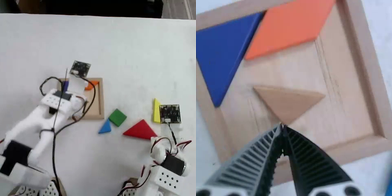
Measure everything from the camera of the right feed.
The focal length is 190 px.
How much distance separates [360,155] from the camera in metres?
0.139

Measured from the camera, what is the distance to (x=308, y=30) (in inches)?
4.92

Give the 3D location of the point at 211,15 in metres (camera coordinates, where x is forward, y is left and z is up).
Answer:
(0.121, 0.054, 0.054)

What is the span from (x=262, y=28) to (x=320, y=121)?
77mm

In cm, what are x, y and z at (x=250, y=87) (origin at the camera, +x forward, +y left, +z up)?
(13.1, 3.1, 0.7)

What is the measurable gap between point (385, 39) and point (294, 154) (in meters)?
0.097

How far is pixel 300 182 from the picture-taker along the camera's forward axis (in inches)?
3.51

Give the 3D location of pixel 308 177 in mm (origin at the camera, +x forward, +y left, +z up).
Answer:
(91, -7, -38)

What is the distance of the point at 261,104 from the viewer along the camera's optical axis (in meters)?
0.134

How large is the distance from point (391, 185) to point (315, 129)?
72 millimetres

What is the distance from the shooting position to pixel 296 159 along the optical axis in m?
0.100

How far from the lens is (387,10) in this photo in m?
0.124

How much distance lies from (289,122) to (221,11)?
0.088m

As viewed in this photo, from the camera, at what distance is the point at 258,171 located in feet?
0.295

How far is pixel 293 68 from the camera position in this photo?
0.426 ft

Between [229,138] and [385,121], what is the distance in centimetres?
11.3

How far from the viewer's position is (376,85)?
13.0 cm
